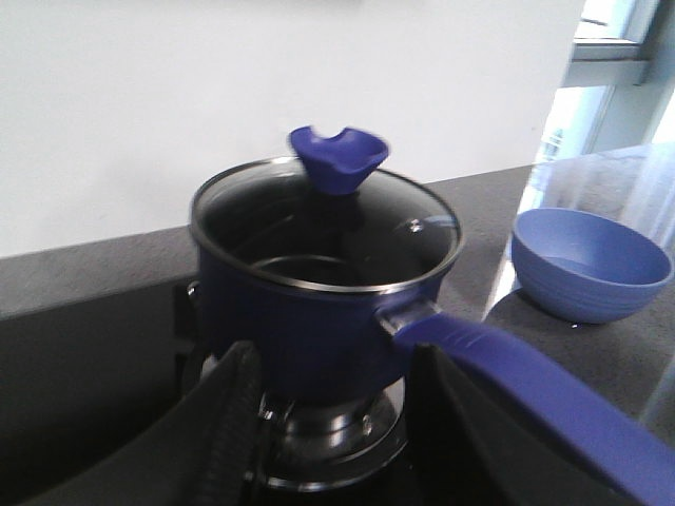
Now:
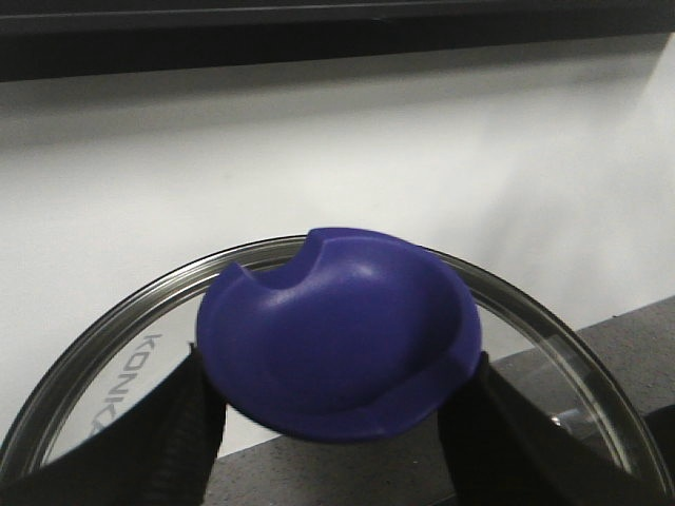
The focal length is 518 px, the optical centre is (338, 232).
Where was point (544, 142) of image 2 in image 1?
[276, 20]
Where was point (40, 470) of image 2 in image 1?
on the gripper
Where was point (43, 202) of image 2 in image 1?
out of view
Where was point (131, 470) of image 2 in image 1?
on the gripper
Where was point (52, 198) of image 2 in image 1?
out of view
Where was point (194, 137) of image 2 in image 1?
out of view
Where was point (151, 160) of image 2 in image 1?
out of view
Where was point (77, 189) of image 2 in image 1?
out of view
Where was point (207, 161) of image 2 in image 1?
out of view
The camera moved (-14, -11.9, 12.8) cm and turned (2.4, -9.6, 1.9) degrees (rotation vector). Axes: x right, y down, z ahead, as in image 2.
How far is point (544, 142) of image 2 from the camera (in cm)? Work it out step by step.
Match in image 1: (276, 20)
Lens distortion: small
Without the rotation = (276, 20) rotated by (-2.4, 9.6, -1.9) degrees = (357, 47)
Disparity in x = 357 - 544 = -187 px
Pixels from centre = 357 - 338 = 19 px
Depth = (focal length · move right - pixels from centre · move ahead) / disparity = (518 · (-14) - 19 · 12.8) / (-187) = (-7252 - 243.2) / (-187) = -7495.2 / (-187) = 40.1 cm
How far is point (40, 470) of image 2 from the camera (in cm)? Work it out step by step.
Match in image 1: it moves with the camera, so can't triangulate
Depth ≈ 6.7 cm
